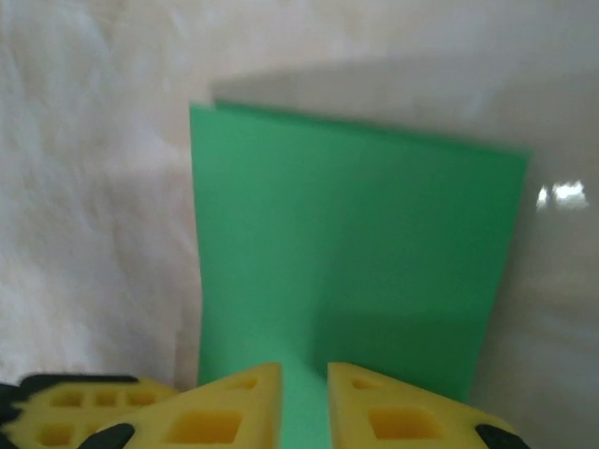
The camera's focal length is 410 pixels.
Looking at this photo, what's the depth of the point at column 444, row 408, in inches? 2.7 in.
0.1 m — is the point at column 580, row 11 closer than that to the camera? Yes.
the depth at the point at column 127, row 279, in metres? 0.174 m.
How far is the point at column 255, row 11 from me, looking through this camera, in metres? 0.111 m.
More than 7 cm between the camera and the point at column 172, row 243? Yes.
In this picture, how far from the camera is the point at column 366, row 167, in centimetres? 9.2 cm.
